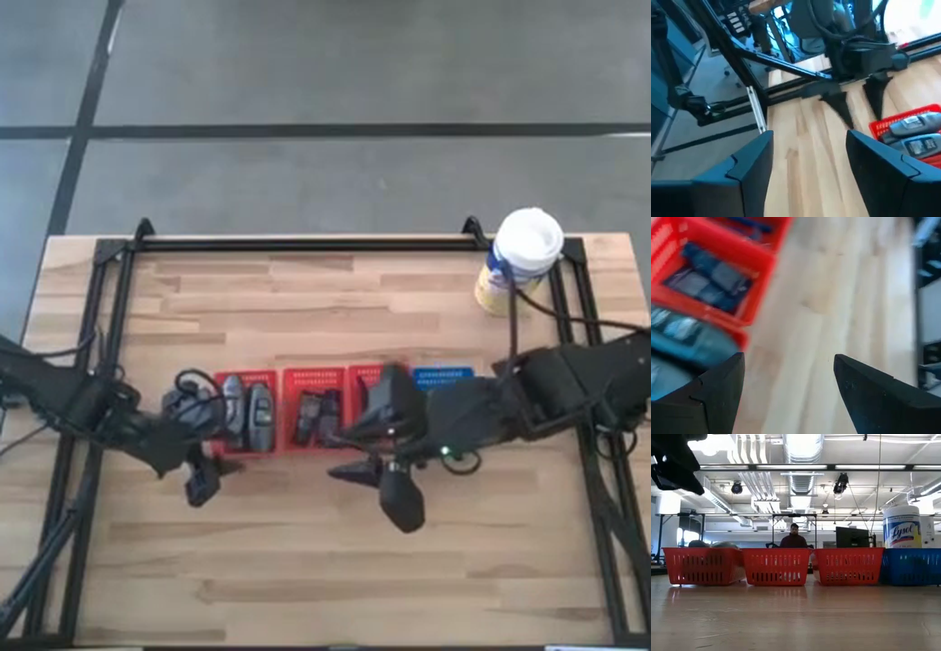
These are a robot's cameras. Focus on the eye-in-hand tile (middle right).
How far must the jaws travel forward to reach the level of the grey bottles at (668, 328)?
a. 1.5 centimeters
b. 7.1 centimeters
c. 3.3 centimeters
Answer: b
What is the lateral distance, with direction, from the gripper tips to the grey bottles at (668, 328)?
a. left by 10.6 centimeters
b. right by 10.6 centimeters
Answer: a
